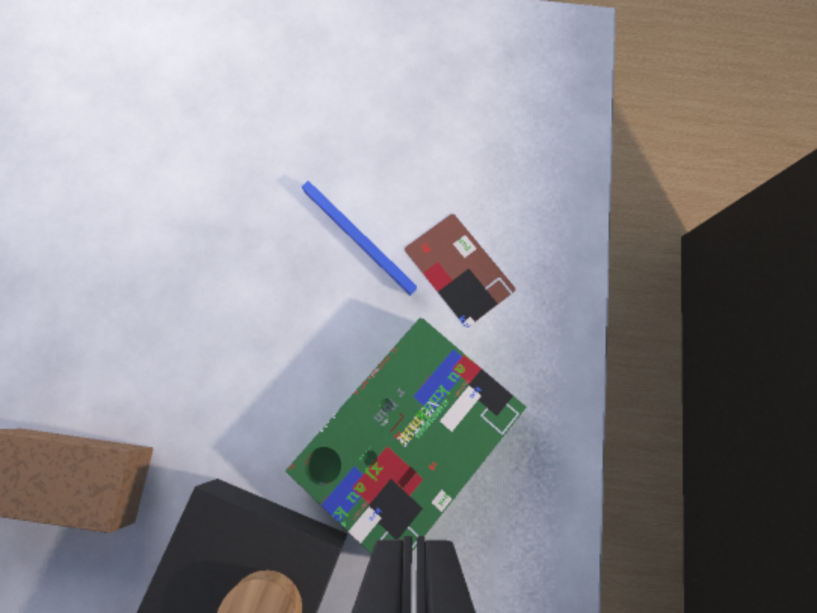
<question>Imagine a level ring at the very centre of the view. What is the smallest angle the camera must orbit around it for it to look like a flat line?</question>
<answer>79 degrees</answer>
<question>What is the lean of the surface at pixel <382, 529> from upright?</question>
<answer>90 degrees</answer>
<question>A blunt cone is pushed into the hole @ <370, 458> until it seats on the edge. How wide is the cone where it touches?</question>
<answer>1cm</answer>
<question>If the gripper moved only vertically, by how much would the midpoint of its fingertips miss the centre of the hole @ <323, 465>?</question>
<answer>6cm</answer>
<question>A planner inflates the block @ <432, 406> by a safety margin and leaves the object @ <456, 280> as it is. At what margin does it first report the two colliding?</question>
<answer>2cm</answer>
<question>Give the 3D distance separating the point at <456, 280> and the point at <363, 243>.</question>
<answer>8cm</answer>
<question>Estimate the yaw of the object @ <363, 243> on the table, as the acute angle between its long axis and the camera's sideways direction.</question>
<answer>45 degrees</answer>
